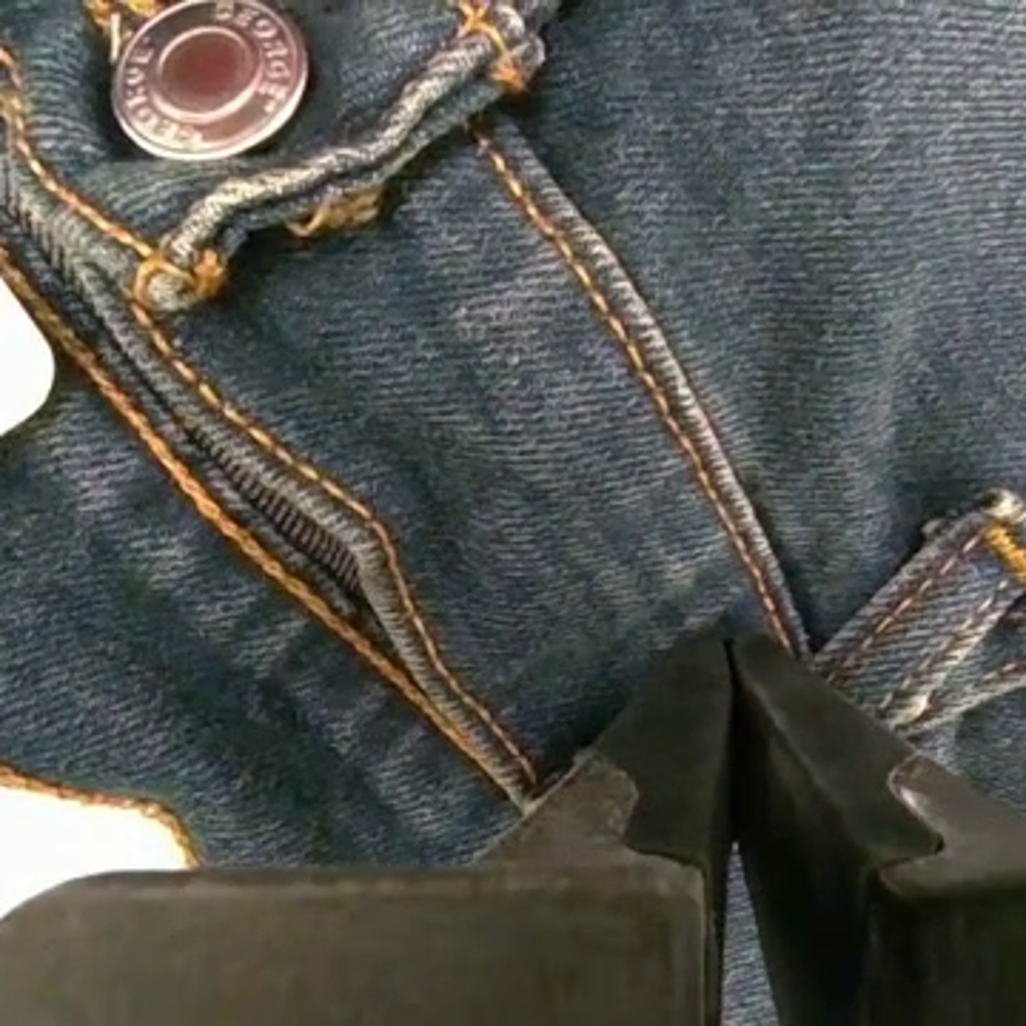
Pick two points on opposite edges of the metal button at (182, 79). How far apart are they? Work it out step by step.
Actual span ≈ 1.8 cm
Edges: (115, 79), (303, 79)
Apparent span = 303 - 115 = 188 px
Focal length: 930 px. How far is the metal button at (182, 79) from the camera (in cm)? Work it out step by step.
Depth = focal length · actual span / apparent span = 930 · 1.8 / 188 = 8.9 cm
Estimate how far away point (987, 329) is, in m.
0.11
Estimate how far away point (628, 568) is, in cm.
10.6
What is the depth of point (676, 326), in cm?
10.4
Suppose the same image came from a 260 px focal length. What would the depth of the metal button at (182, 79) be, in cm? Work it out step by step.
Depth = focal length · actual span / apparent span = 260 · 1.8 / 188 = 2.5 cm
